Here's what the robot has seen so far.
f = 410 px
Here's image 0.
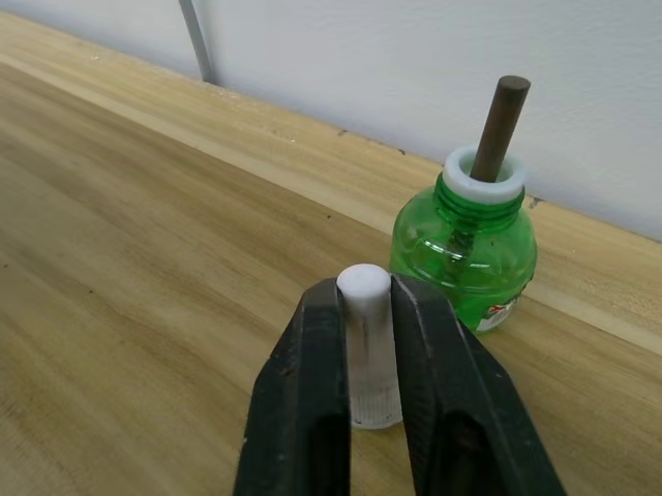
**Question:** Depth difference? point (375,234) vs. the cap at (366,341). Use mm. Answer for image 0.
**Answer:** around 66 millimetres

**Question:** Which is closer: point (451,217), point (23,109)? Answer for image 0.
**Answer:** point (451,217)

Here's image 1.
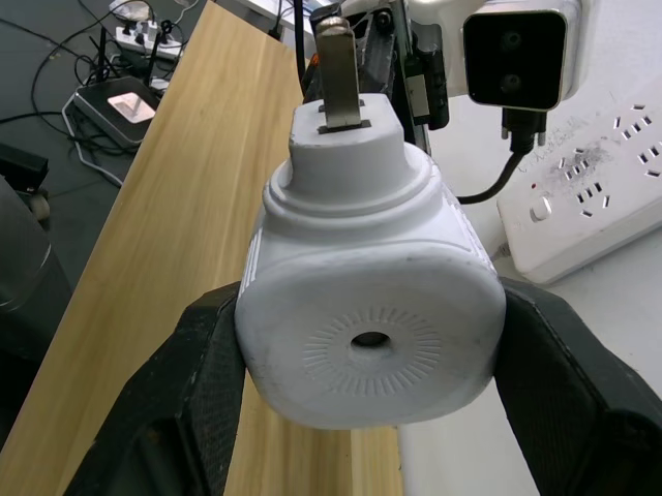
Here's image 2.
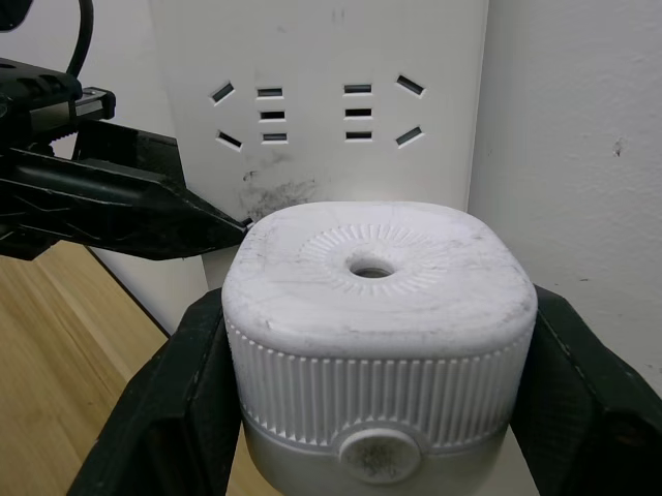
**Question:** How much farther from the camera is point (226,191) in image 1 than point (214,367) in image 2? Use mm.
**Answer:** 342 millimetres

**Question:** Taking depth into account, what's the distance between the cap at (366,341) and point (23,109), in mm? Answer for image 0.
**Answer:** around 261 millimetres

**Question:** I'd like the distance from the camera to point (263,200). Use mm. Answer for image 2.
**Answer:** around 122 millimetres

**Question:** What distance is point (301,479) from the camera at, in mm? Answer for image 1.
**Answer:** around 302 millimetres

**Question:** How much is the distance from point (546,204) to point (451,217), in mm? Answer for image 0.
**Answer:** around 94 millimetres

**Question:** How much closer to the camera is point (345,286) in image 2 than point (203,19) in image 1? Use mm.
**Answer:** 486 millimetres

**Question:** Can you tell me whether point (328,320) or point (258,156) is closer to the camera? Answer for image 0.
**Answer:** point (328,320)

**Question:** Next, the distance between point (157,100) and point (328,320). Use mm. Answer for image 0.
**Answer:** around 222 millimetres

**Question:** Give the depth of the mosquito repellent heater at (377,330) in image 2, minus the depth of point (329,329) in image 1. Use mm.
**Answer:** -21 millimetres

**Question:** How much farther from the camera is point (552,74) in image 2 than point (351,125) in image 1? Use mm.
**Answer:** 28 millimetres

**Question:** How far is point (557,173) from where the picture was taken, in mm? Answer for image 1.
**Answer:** around 294 millimetres

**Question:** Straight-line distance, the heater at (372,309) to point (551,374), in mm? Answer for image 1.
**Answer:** around 33 millimetres

